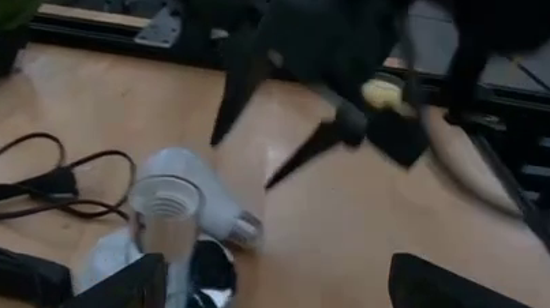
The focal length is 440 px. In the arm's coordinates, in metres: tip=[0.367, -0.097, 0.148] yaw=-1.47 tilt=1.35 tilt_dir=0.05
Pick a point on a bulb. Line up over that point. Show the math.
Bulb: pixel (231, 225)
Spot straight below the gripper: below the picture
Gap right in the picture ≈ 0.006 m
Gap up in the picture ≈ 0.173 m
Picture right, in the arm's axes = (cos(yaw), sin(yaw)) = (cos(-1.47), sin(-1.47)) = (0.101, -0.995)
Picture up, in the arm's axes = (-sin(yaw), cos(yaw)) = (0.995, 0.101)
Move = gap right · picture right + gap up · picture up = 0.006 · (0.101, -0.995) + 0.173 · (0.995, 0.101) = (0.173, 0.012) m
Goal = tip + move = (0.367, -0.097) + (0.173, 0.012) = (0.540, -0.085) m
Length of the move = √(0.173² + 0.012²) = 0.173 m
Already lined up (within 0.02 m)? 0.173 ≥ 0.02, so no
